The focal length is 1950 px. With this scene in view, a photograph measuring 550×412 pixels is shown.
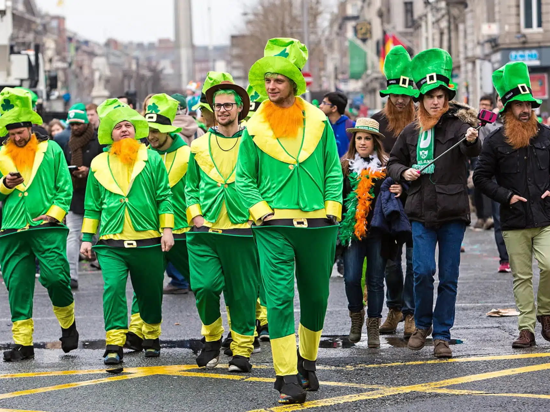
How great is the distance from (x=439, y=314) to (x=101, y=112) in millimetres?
3031

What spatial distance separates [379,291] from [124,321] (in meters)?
2.14

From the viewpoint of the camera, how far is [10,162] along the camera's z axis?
51.3 ft

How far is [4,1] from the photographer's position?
43678 millimetres

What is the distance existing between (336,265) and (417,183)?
9894 millimetres

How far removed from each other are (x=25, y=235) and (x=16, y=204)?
296 millimetres

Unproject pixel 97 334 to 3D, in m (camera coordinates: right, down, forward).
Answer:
(-1.55, 1.12, 17.05)

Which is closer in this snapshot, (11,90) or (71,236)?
(11,90)

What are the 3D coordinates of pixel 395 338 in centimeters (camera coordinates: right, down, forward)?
(96, 106, 1562)

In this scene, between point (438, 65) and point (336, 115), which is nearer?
point (438, 65)

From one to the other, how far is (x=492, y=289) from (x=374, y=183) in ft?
17.8

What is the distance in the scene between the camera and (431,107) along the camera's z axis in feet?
46.6

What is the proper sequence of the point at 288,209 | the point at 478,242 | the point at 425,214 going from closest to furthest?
the point at 288,209
the point at 425,214
the point at 478,242

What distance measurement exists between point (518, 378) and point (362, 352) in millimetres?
2390

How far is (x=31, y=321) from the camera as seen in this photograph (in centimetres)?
1535

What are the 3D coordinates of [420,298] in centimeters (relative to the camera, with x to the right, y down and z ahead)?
(106, 68, 1434)

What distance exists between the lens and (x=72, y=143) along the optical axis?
2431cm

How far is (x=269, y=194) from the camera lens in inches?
476

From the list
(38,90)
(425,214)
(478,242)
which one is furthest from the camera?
(38,90)

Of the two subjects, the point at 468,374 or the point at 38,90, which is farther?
the point at 38,90

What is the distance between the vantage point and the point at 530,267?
48.4 feet

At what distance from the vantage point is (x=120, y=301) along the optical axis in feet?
47.4

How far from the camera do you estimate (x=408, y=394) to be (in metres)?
11.8
